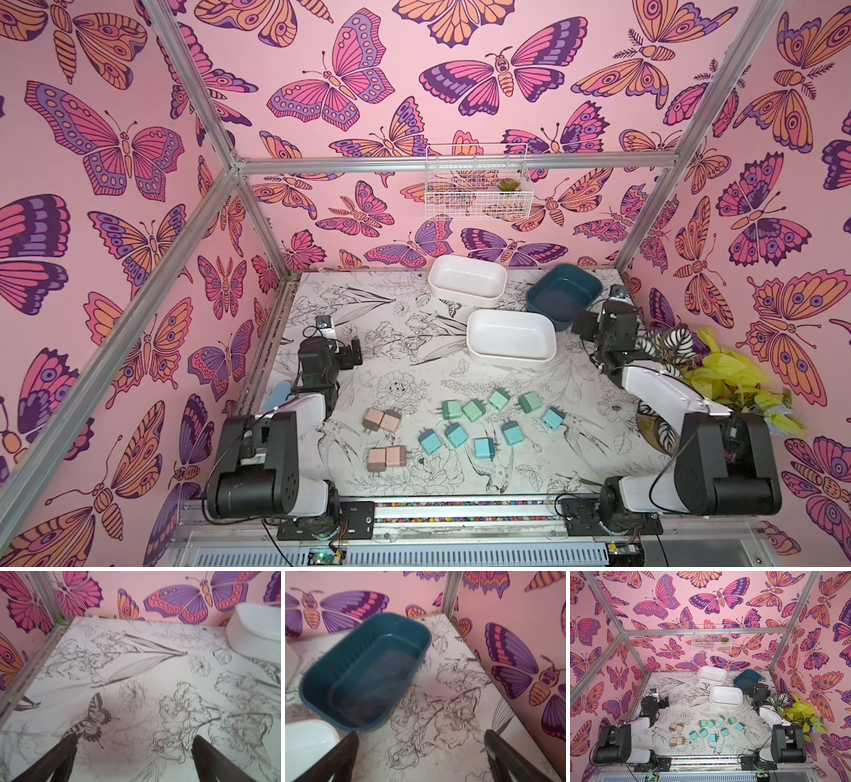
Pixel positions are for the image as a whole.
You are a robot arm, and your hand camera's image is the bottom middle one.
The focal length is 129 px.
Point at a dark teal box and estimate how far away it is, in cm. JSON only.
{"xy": [368, 671], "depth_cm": 30.8}
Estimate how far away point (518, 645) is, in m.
0.266
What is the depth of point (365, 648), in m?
0.326
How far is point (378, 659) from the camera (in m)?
0.331
